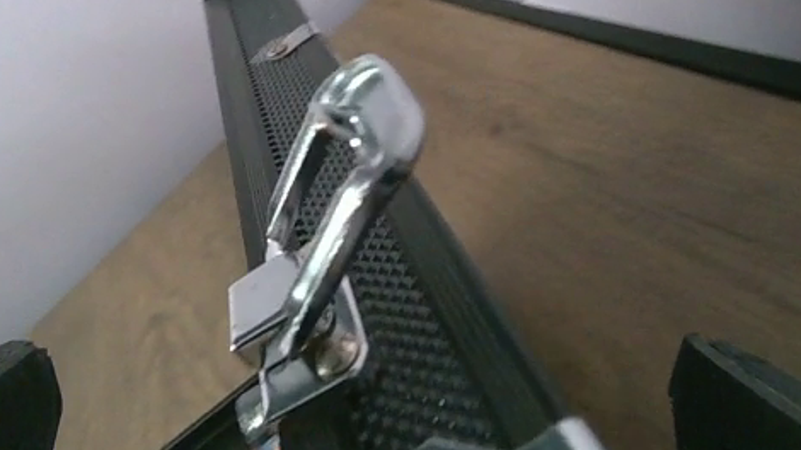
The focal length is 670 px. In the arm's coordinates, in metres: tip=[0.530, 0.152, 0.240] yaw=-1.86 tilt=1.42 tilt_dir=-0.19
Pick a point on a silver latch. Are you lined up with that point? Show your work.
Silver latch: at (297, 328)
Going straight down, the gripper lands at: (386, 400)
Gap right in the image: about -0.009 m
Gap up in the image: about 0.010 m
Image right, in the arm's axes = (cos(yaw), sin(yaw)) = (cos(-1.86), sin(-1.86)) = (-0.285, -0.958)
Image up, in the arm's axes = (-sin(yaw), cos(yaw)) = (0.958, -0.285)
Move = gap right * image right + gap up * image up = -0.009 * (-0.285, -0.958) + 0.010 * (0.958, -0.285) = (0.012, 0.006) m
Goal = tip + move = (0.530, 0.152) + (0.012, 0.006) = (0.542, 0.158) m
Length of the move = sqrt(0.012^2 + 0.006^2) = 0.013 m
Lined up (within 0.02 m)? 0.013 < 0.02, so yes
